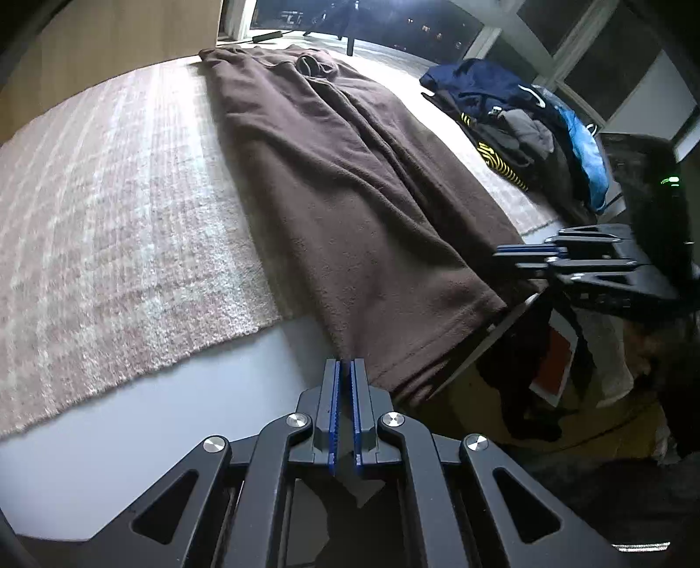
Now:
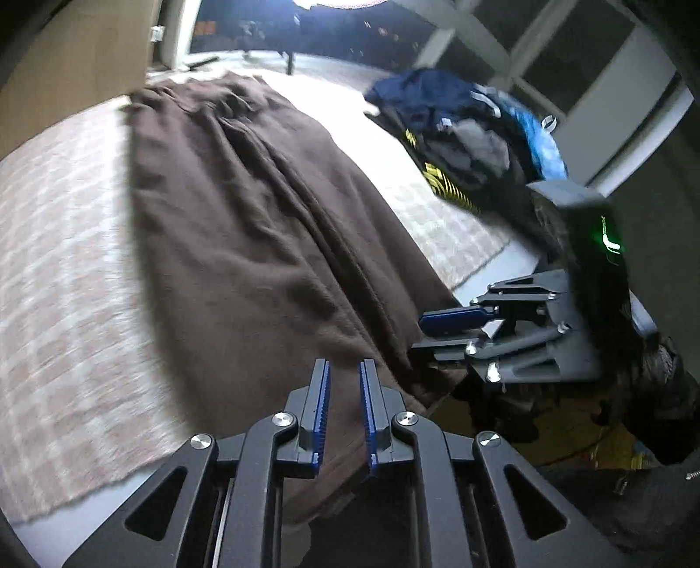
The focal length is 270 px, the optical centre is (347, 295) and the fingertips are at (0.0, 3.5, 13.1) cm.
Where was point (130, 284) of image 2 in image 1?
[217, 182]
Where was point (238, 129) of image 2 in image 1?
[318, 82]
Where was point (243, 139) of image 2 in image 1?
[327, 89]
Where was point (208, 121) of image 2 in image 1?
[292, 72]
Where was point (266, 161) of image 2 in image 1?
[349, 106]
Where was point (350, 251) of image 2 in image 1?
[431, 177]
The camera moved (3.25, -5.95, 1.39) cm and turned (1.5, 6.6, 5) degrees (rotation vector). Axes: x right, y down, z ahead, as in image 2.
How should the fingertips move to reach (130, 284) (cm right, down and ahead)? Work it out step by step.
In image 1: (217, 182)
Lens distortion: too large to triangulate
Depth by eye ~ 14.1 cm
Right of the camera ~ -14.9 cm
Down from the camera ~ -0.8 cm
Offset = (right, down, depth) - fingertips = (-14.9, -0.8, 14.1) - (0.0, 3.5, 13.1) = (-14.9, -4.3, 1.0) cm
Would the fingertips close on that exact spot? no
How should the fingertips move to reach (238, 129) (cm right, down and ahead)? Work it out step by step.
In image 1: (318, 82)
Lens distortion: too large to triangulate
Depth by eye ~ 21.3 cm
Right of the camera ~ -10.8 cm
Down from the camera ~ -16.4 cm
Offset = (right, down, depth) - fingertips = (-10.8, -16.4, 21.3) - (0.0, 3.5, 13.1) = (-10.8, -19.9, 8.2) cm
Would the fingertips close on that exact spot? no
